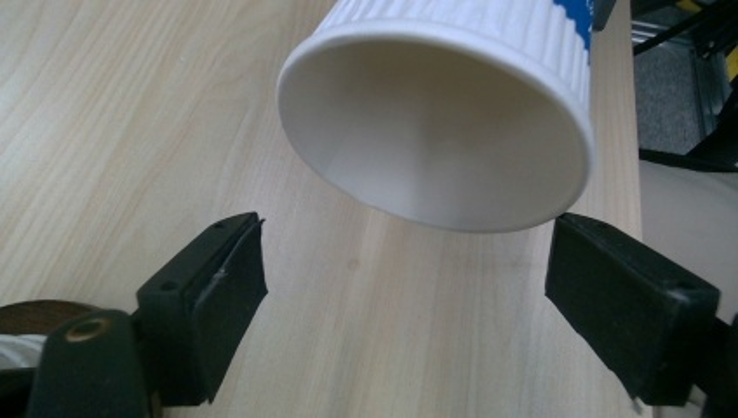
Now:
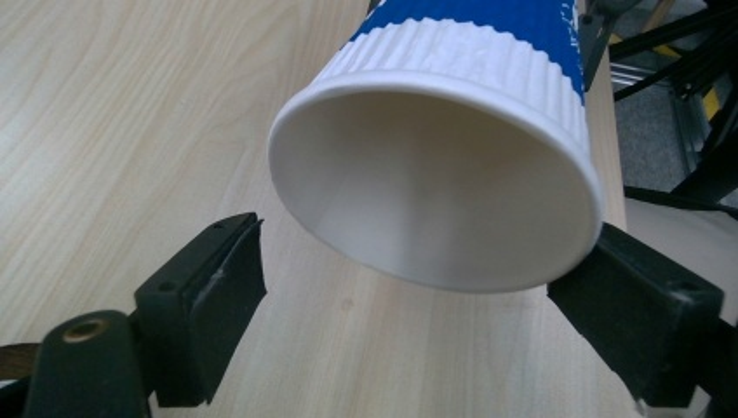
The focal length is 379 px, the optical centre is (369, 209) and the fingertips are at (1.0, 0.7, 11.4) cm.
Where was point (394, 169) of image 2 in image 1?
[401, 120]
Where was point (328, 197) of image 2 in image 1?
[337, 146]
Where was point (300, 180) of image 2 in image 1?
[309, 128]
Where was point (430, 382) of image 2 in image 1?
[436, 339]
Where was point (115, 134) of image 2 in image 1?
[116, 93]
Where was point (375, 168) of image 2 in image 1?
[381, 118]
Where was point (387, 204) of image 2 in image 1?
[395, 153]
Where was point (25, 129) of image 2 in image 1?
[23, 88]
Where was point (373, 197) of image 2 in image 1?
[379, 149]
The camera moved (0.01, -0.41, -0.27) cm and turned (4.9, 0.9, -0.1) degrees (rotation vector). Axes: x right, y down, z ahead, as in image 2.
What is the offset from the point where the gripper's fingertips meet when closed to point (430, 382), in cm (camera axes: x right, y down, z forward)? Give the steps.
In image 1: (436, 339)
Lens distortion: small
With the camera's turn undone = (436, 339) rotated by (-4.9, -0.9, 0.1) degrees = (432, 376)
Disparity in y = 376 − 382 = -6 px, too small to triangulate
Depth ≈ 17.7 cm
Right of the camera = (x − centre x) × depth ÷ focal length = (430 − 369) × 17.7 ÷ 379 = 2.8 cm
Down from the camera = (y − centre y) × depth ÷ focal length = (382 − 209) × 17.7 ÷ 379 = 8.1 cm
Offset = (right, down, depth) − fingertips = (2.8, 8.1, 17.7) − (1.0, 0.7, 11.4) = (1.8, 7.4, 6.3) cm
Between the fingers? no
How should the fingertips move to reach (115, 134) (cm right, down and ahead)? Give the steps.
In image 1: (116, 93)
Lens distortion: small
With the camera's turn undone = (116, 93) rotated by (-4.9, -0.9, 0.1) degrees = (113, 126)
Disparity in y = 126 − 134 = -8 px, too small to triangulate
Depth ≈ 22.2 cm
Right of the camera = (x − centre x) × depth ÷ focal length = (115 − 369) × 22.2 ÷ 379 = -14.9 cm
Down from the camera = (y − centre y) × depth ÷ focal length = (134 − 209) × 22.2 ÷ 379 = -4.4 cm
Offset = (right, down, depth) − fingertips = (-14.9, -4.4, 22.2) − (1.0, 0.7, 11.4) = (-15.9, -5.1, 10.8) cm
Between the fingers? no
